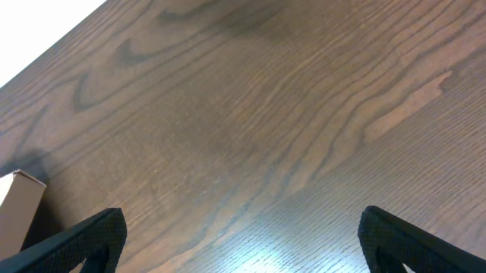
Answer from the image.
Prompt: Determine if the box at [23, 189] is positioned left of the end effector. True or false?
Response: True

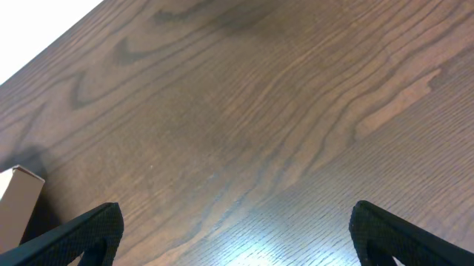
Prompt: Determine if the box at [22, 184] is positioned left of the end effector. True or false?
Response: True

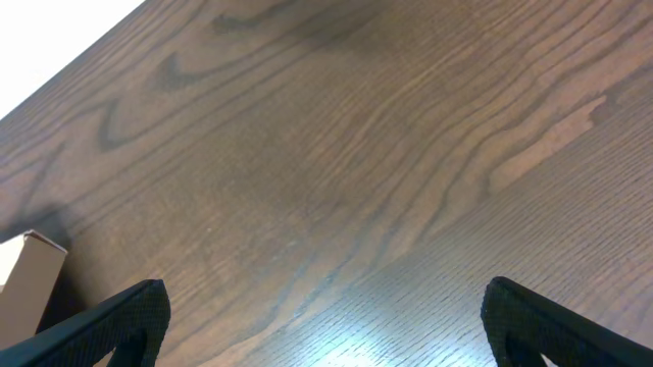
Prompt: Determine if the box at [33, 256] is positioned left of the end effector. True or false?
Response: True

